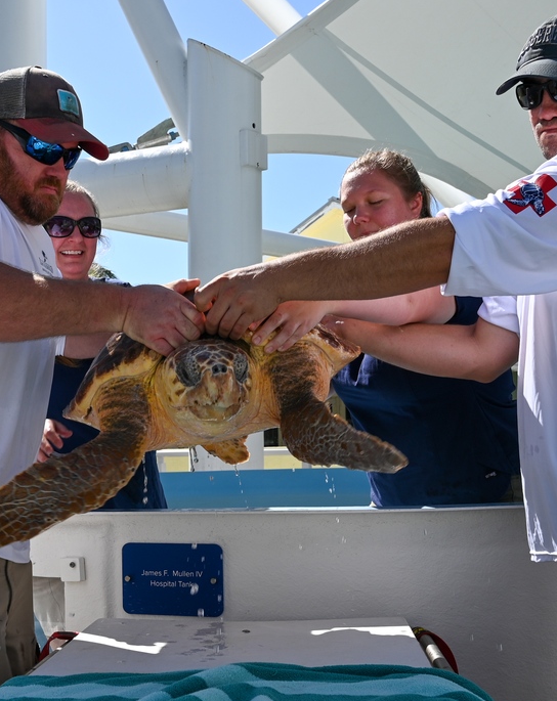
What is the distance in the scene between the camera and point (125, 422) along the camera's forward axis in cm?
231

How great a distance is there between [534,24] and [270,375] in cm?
784

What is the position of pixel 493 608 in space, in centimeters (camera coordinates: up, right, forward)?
(-64, 53, 209)

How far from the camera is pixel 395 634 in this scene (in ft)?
6.18

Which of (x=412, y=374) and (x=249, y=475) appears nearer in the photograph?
(x=412, y=374)

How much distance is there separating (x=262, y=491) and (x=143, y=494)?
1.64m

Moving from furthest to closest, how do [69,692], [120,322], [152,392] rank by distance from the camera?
[152,392] → [120,322] → [69,692]

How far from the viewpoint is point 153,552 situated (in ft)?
7.27

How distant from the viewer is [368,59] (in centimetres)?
859

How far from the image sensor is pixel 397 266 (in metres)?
1.76

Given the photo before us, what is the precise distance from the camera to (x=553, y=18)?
1991mm

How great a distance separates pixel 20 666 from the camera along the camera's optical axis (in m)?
2.04

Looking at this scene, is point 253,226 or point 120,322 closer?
point 120,322

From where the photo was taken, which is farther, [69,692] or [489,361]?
[489,361]

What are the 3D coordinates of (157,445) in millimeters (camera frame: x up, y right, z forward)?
(-278, -353, 2476)

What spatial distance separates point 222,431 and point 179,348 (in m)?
0.39

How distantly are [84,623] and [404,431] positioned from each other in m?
1.06

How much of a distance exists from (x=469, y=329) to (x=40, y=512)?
1.19 m

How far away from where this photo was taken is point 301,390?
2370mm

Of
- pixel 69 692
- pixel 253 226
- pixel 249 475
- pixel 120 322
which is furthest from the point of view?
pixel 253 226

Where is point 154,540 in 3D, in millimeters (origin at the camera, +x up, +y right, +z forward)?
(-501, -327, 2223)

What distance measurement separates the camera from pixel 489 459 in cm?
243

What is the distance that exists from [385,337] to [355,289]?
1.52 ft
